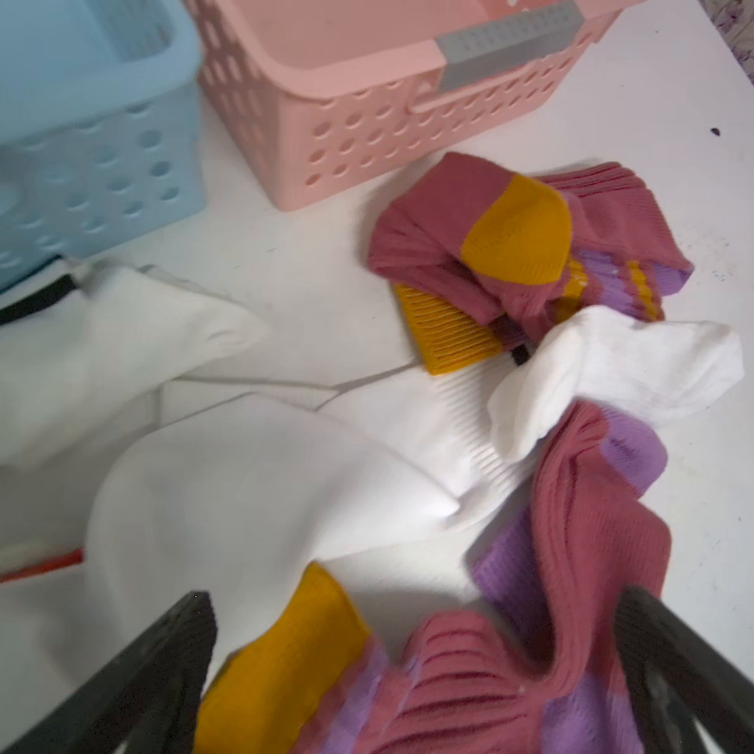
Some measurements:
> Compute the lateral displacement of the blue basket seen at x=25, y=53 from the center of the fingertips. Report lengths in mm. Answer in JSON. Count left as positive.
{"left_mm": 173}
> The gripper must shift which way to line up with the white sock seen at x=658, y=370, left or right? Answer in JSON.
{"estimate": "right"}
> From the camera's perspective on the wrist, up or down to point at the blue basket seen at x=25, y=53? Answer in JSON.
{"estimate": "up"}
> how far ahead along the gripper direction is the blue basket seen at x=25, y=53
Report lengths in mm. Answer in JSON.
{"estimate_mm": 164}
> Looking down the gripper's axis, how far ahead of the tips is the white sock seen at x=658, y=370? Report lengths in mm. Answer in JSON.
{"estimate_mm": 125}
